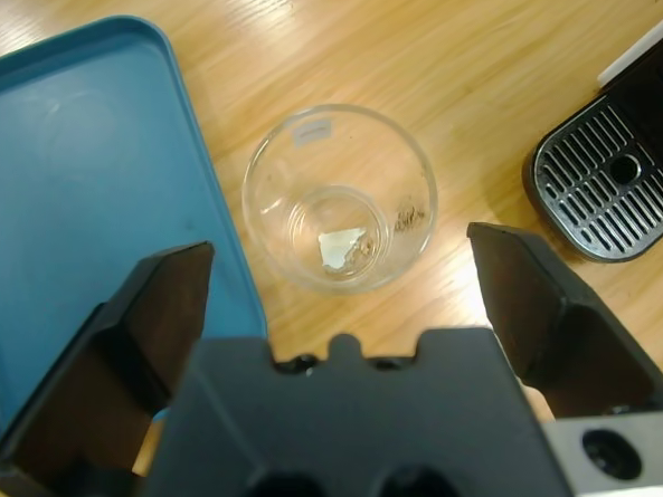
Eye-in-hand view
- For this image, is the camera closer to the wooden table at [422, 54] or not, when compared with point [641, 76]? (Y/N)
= N
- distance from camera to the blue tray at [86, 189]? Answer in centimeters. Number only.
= 20.6
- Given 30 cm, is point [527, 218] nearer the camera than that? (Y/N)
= Y
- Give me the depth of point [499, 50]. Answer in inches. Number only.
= 8.8
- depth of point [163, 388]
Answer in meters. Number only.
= 0.085
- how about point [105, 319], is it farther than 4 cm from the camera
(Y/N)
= Y
